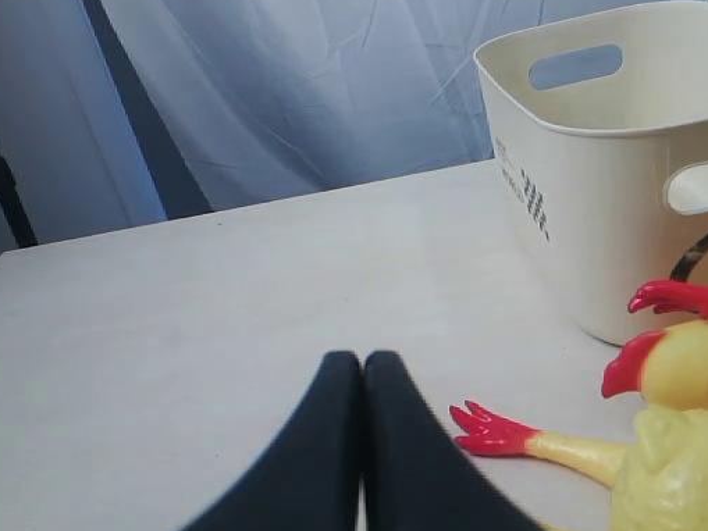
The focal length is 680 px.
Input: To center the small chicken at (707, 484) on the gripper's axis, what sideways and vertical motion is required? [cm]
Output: 11.9 right / 9.8 down
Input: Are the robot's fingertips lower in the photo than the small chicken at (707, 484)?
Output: no
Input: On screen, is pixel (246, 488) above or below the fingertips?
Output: below
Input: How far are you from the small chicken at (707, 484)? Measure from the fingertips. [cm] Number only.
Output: 17.8
